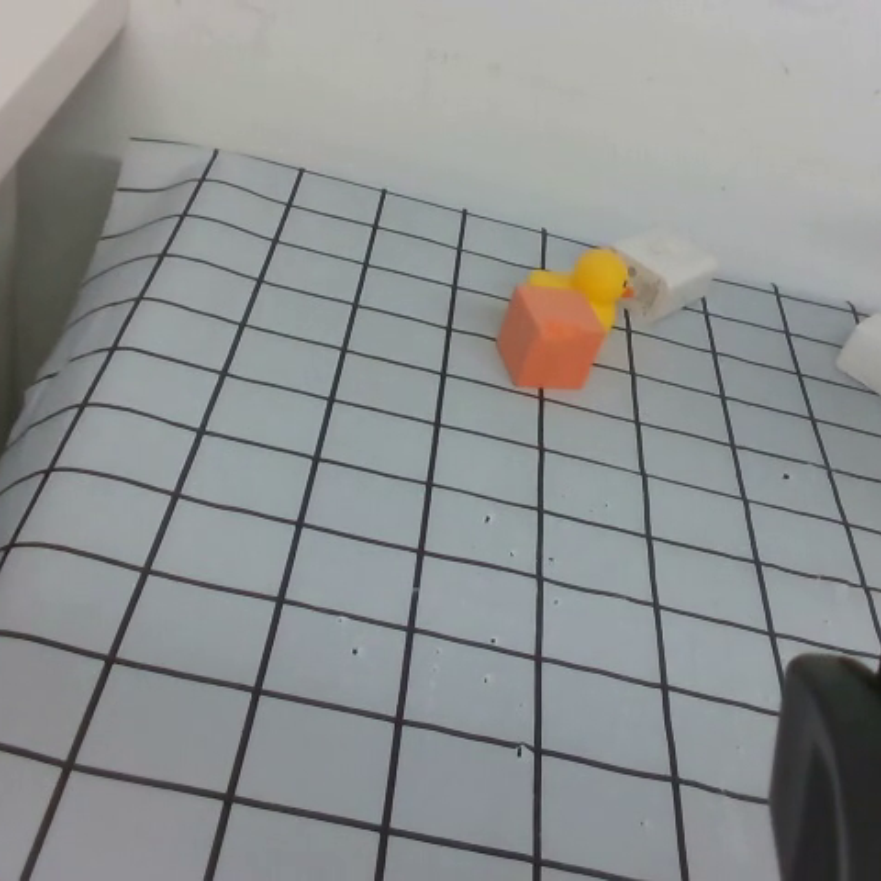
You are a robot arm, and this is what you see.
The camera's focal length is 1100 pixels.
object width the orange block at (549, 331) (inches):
2.1
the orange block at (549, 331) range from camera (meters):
0.531
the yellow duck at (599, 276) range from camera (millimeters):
589
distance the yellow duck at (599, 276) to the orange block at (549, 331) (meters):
0.075
